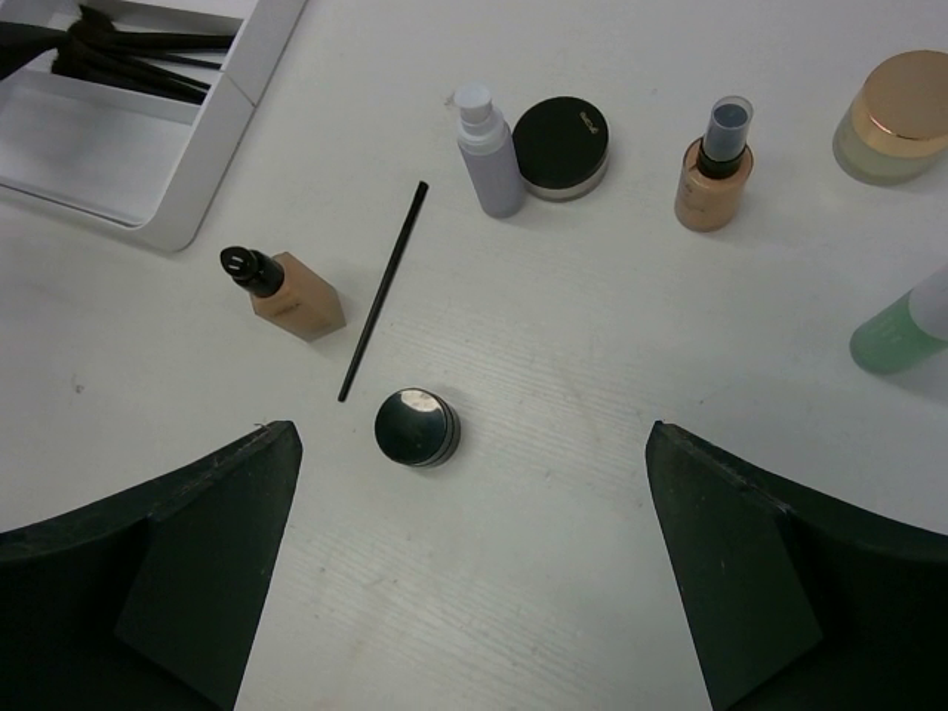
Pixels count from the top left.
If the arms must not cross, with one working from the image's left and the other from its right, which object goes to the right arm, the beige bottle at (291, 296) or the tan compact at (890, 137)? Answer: the tan compact
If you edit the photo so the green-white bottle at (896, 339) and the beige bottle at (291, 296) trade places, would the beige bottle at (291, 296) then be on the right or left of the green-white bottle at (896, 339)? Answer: right
